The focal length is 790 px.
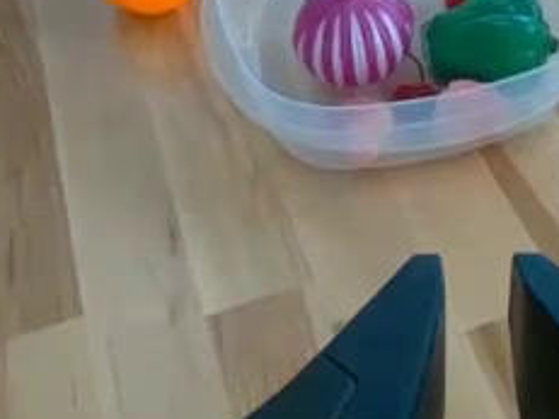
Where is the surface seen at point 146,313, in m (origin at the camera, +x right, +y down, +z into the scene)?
(-0.050, 0.040, 0.324)

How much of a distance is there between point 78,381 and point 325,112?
0.138m

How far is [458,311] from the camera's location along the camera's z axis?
0.304 meters

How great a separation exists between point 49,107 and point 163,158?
0.068 m

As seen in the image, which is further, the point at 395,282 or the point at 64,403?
the point at 64,403

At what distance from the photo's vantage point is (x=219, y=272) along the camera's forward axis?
33.1 cm

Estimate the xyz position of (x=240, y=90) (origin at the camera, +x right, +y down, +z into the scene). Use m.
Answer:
(-0.015, -0.051, 0.342)

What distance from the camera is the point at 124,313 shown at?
0.326 metres

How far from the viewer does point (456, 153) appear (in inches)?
13.70

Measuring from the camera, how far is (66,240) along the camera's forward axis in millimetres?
350

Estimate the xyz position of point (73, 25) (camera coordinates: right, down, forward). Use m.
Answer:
(-0.105, -0.097, 0.431)

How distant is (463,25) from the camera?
1.117 feet

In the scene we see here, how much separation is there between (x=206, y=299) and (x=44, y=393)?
6.6cm

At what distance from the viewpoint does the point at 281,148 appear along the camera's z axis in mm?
363

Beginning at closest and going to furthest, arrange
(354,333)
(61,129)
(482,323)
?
1. (354,333)
2. (482,323)
3. (61,129)

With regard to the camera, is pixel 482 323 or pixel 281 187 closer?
pixel 482 323

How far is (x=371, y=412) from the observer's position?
6.5 centimetres

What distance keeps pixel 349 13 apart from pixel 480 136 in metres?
0.080

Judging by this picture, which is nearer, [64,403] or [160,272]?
[64,403]

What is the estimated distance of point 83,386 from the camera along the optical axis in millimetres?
311

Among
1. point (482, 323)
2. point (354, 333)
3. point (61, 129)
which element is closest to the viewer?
point (354, 333)

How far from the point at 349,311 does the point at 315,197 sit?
57mm

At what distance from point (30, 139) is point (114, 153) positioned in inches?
1.66
